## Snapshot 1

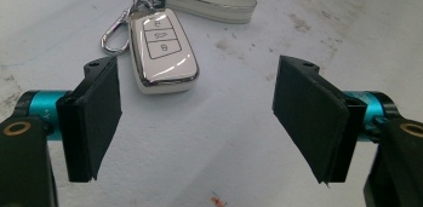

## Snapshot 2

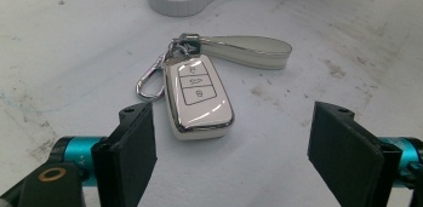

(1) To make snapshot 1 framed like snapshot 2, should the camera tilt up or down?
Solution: Up.
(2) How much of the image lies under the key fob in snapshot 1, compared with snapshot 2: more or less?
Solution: More.
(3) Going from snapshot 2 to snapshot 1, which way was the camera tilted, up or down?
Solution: Down.
